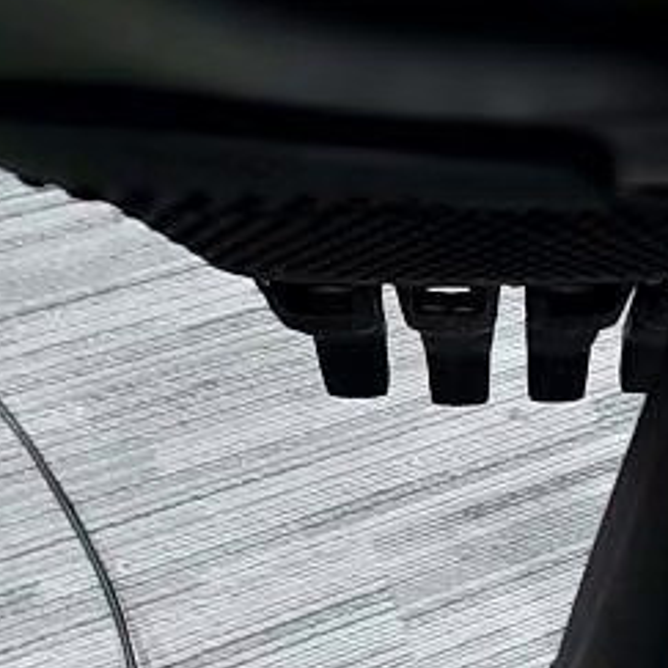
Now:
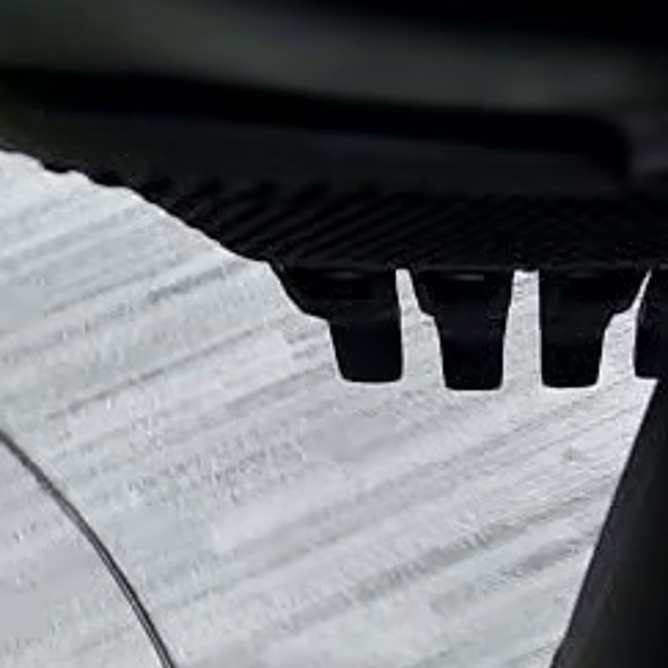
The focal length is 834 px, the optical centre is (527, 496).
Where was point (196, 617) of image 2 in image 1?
[136, 535]
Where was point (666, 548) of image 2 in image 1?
on the gripper
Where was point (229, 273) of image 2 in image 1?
hidden
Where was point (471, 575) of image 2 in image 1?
[415, 518]
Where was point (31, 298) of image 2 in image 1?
out of view
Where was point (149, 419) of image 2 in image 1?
[102, 335]
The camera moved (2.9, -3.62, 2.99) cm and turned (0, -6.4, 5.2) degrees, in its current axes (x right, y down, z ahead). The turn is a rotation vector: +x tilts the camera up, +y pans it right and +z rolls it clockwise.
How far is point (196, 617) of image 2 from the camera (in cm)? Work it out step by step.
Same point in image 1: (136, 535)
Lens distortion: small
With the camera's turn undone = (136, 535) rotated by (0, 6.4, -5.2) degrees = (249, 563)
Disparity in y = 563 - 617 = -54 px
Pixels from centre = 563 - 496 = 67 px
Depth = (focal length * move down - pixels from centre * move ahead) / disparity = (834 * (-3.62) - 67 * 2.99) / (-54) = (-3019.08 - 200.33) / (-54) = -3219.41 / (-54) = 59.6 cm
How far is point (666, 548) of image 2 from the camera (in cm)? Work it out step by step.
Same point in image 1: it moves with the camera, so can't triangulate
Estimated depth ~ 5.9 cm
